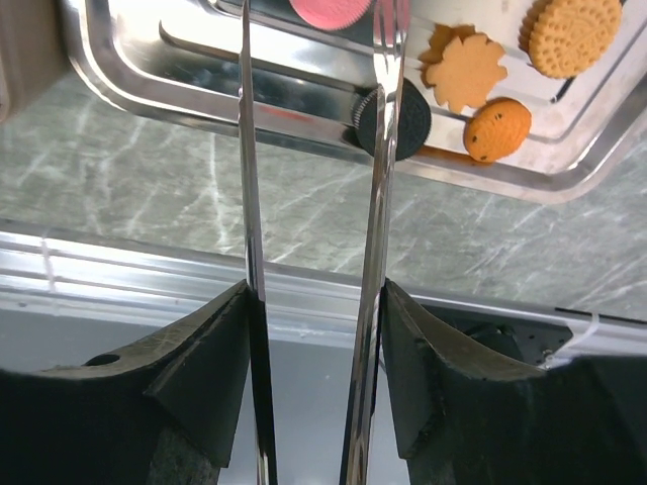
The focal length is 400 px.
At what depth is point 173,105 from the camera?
226 millimetres

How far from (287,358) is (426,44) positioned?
31.7cm

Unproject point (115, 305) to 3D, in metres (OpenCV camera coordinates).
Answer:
(-0.187, 0.057, 0.342)

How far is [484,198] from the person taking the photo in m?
0.304

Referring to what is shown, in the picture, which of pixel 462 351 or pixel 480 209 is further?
pixel 480 209

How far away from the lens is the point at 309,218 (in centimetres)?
30.1

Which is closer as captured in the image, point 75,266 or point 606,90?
point 606,90

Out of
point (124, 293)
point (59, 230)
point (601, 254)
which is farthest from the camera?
point (601, 254)

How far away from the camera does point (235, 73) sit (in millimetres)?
226

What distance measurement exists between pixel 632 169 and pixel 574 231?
6.4 cm

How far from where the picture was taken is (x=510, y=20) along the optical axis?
22.1 cm

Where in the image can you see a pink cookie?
[329,11]

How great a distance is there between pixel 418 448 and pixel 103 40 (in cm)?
23.7

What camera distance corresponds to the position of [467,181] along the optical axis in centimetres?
27.8

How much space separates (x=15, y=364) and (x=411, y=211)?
0.398 m

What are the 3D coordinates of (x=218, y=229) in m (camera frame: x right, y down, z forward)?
(-0.085, -0.008, 0.300)

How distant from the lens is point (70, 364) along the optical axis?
0.387 metres

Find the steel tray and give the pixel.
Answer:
(153, 96)

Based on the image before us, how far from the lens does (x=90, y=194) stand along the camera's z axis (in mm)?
271

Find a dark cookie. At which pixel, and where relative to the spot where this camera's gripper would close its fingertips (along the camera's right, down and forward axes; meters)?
(409,121), offset (0.052, -0.089, 0.088)
